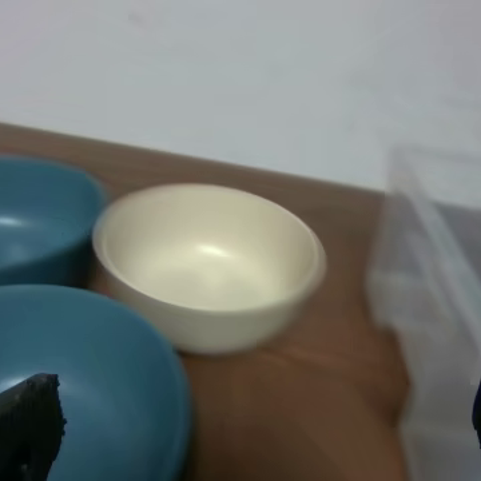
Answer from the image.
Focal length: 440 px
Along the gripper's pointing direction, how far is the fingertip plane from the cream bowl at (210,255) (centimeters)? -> About 29.1 cm, forward only.
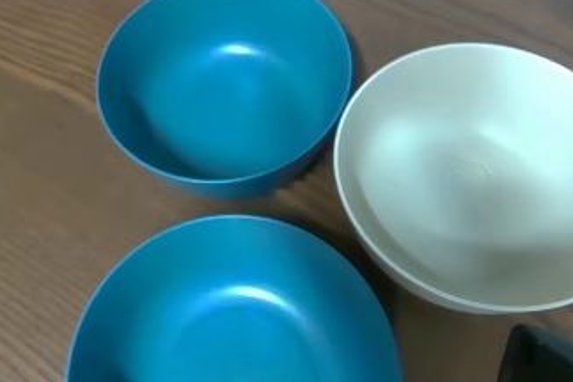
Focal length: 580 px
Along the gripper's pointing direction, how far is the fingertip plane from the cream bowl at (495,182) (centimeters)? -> About 26.5 cm, forward only.
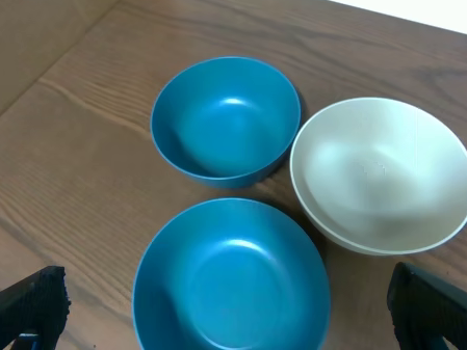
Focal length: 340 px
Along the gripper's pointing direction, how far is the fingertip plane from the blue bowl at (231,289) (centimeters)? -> About 17.9 cm, forward only.
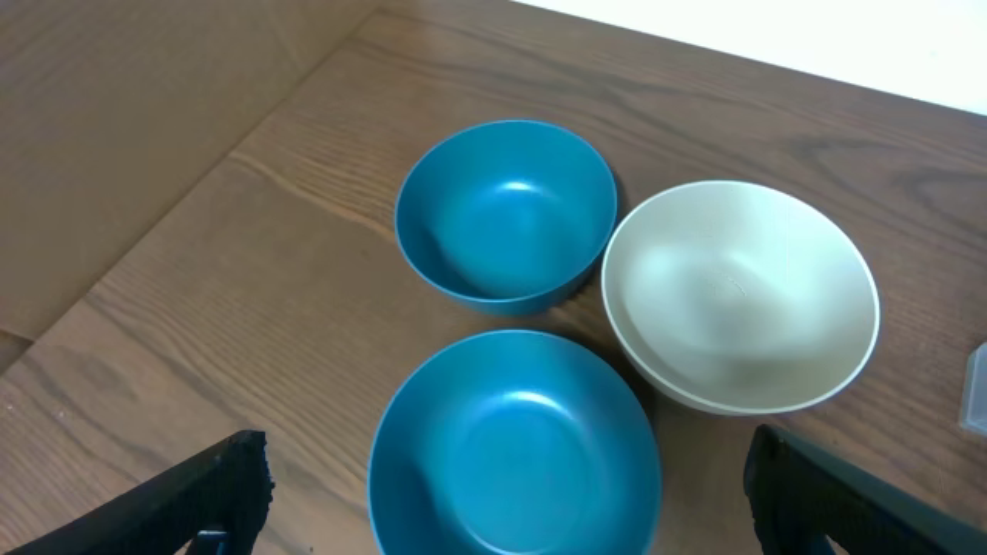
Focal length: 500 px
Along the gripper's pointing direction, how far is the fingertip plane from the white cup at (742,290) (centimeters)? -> About 27.3 cm, forward only.
